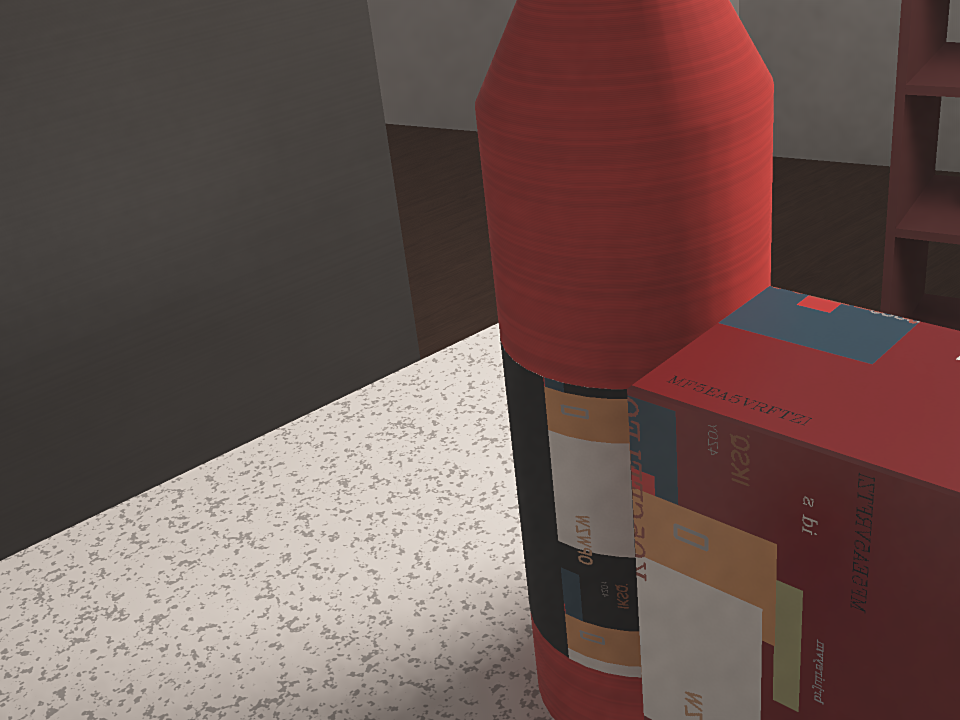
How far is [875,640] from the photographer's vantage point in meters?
0.242

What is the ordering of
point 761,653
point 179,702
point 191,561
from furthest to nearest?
point 191,561 > point 179,702 > point 761,653

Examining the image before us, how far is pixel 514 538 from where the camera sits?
53.2 centimetres

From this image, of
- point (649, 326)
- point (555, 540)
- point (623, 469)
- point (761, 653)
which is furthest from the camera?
point (555, 540)

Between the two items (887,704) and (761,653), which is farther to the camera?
(761,653)

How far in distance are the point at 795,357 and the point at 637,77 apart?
88 mm

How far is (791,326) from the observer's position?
278mm

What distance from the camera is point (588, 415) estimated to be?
1.132 ft

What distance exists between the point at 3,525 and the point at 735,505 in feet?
1.999

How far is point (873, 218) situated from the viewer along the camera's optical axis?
10.458ft

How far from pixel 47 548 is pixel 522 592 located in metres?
0.244

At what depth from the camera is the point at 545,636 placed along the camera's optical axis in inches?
16.22

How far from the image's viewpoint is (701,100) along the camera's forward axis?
302mm

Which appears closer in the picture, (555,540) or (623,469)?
(623,469)

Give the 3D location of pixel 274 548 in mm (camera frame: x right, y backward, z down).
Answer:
(-99, -545, 91)

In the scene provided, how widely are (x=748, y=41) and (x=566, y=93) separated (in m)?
0.058

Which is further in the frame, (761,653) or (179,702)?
(179,702)

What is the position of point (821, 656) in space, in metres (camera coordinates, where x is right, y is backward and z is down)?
(0.077, -0.255, 0.067)

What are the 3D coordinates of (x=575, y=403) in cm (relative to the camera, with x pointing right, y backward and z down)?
(2.9, -34.6, 1.3)

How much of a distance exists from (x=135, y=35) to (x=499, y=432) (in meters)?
0.333

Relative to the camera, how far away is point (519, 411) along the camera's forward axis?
369 mm

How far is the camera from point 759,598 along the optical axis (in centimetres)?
26.1
